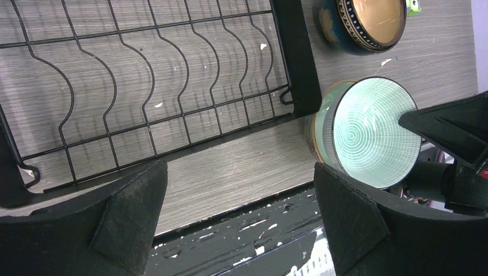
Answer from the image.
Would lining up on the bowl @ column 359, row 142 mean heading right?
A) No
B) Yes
B

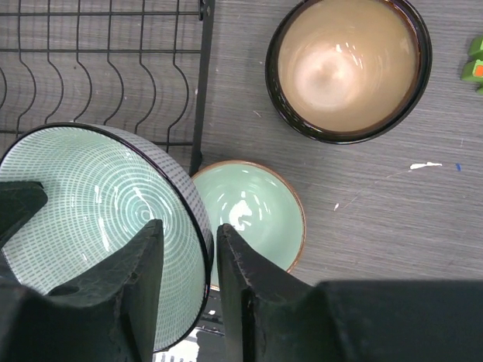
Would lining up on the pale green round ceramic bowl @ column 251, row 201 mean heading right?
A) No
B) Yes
B

